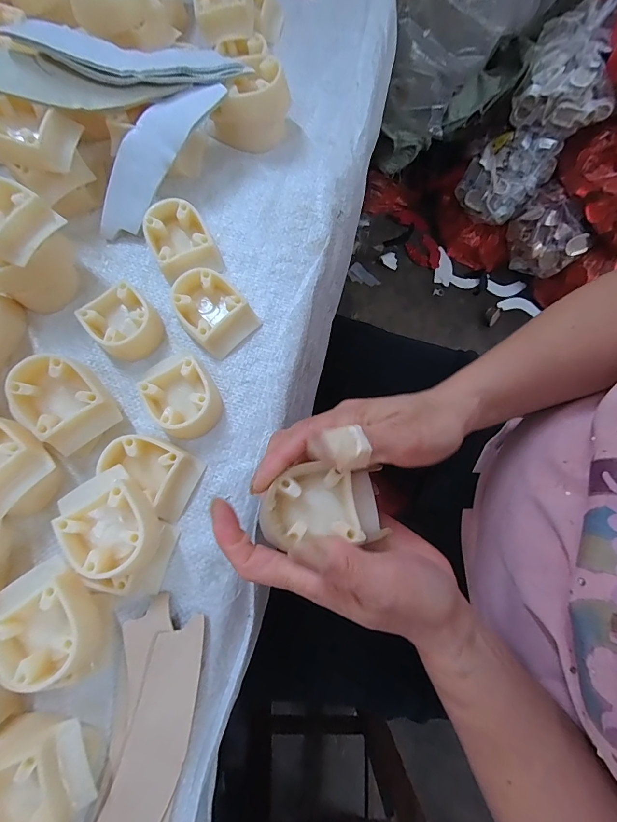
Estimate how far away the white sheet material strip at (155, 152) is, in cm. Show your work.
Edge pixels: (205, 86), (107, 239)
Real size ≈ 13.8 cm
Size in the image = √((205 − 107)² + (239 − 86)²) = 182 px
Focal length ≈ 370 px
Depth = focal length × real size ÷ size in the image = 370 × 13.8 ÷ 182 = 28.1 cm
